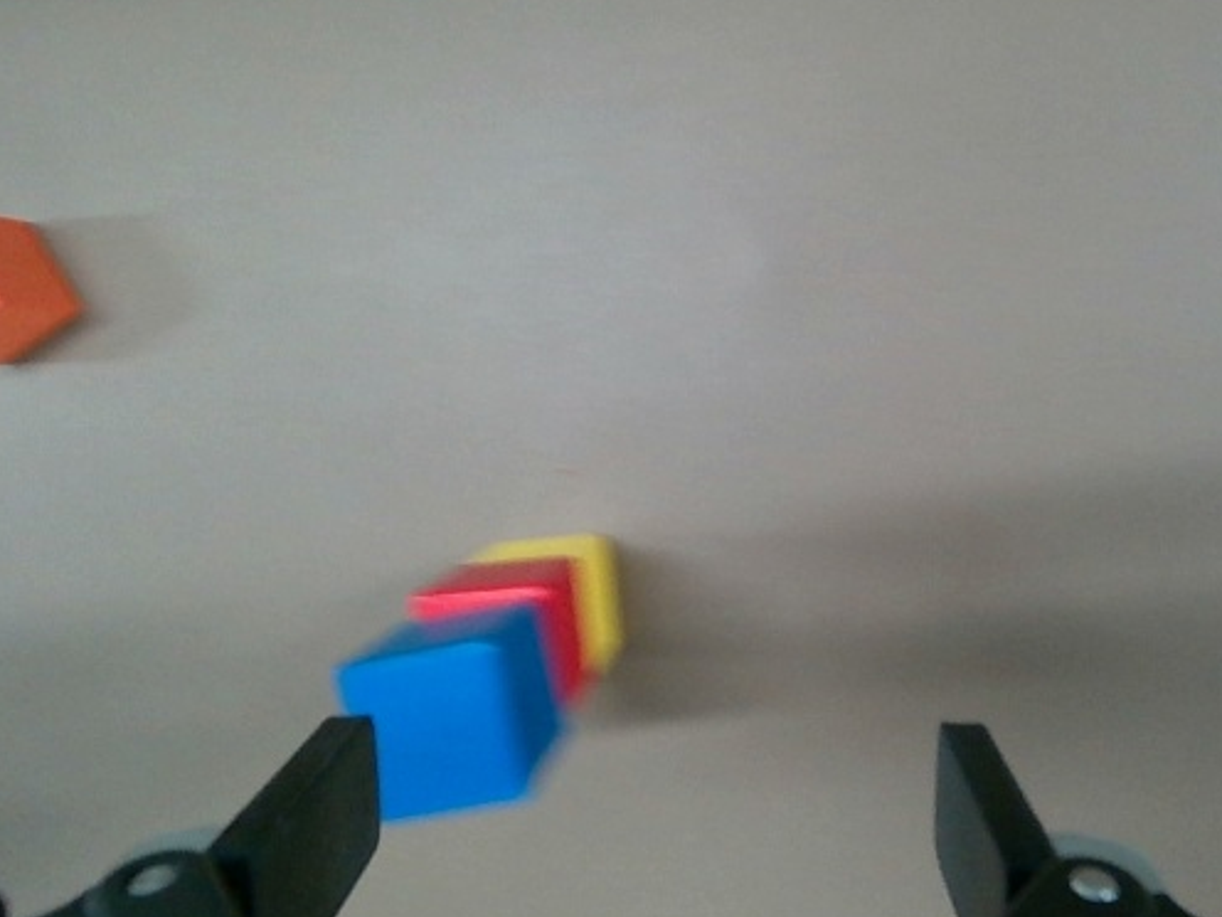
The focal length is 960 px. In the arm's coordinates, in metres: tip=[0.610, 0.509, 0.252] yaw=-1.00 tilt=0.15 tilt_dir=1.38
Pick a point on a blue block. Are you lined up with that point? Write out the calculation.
Blue block: at (454, 691)
Where the gripper would land: (766, 530)
Error right in the image: about -0.081 m
Error up in the image: about -0.024 m
Image right, in the arm's axes = (cos(yaw), sin(yaw)) = (cos(-1.00), sin(-1.00)) = (0.540, -0.841)
Image up, in the arm's axes = (-sin(yaw), cos(yaw)) = (0.841, 0.540)
Move = error right * image right + error up * image up = -0.081 * (0.540, -0.841) + (-0.024) * (0.841, 0.540) = (-0.064, 0.055) m
Target = tip + move = (0.610, 0.509) + (-0.064, 0.055) = (0.546, 0.564) m
Distance to move = sqrt((-0.064)^2 + 0.055^2) = 0.084 m
Lined up (within 0.02 m)? 0.084 >= 0.02, so no
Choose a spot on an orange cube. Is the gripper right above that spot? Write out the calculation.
Orange cube: at (3, 297)
Where the gripper would land: (766, 530)
Error right in the image: about -0.319 m
Error up in the image: about 0.106 m
Image right, in the arm's axes = (cos(yaw), sin(yaw)) = (cos(-1.00), sin(-1.00)) = (0.540, -0.841)
Image up, in the arm's axes = (-sin(yaw), cos(yaw)) = (0.841, 0.540)
Move = error right * image right + error up * image up = -0.319 * (0.540, -0.841) + 0.106 * (0.841, 0.540) = (-0.083, 0.326) m
Target = tip + move = (0.610, 0.509) + (-0.083, 0.326) = (0.527, 0.835) m
Distance to move = sqrt((-0.083)^2 + 0.326^2) = 0.336 m
Lined up (within 0.02 m)? 0.336 >= 0.02, so no
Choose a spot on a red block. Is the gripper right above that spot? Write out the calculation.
Red block: at (535, 582)
Where the gripper would land: (766, 530)
Error right in the image: about -0.077 m
Error up in the image: about -0.005 m
Image right, in the arm's axes = (cos(yaw), sin(yaw)) = (cos(-1.00), sin(-1.00)) = (0.540, -0.841)
Image up, in the arm's axes = (-sin(yaw), cos(yaw)) = (0.841, 0.540)
Move = error right * image right + error up * image up = -0.077 * (0.540, -0.841) + (-0.005) * (0.841, 0.540) = (-0.046, 0.062) m
Target = tip + move = (0.610, 0.509) + (-0.046, 0.062) = (0.564, 0.571) m
Distance to move = sqrt((-0.046)^2 + 0.062^2) = 0.077 m
Lined up (within 0.02 m)? 0.077 >= 0.02, so no
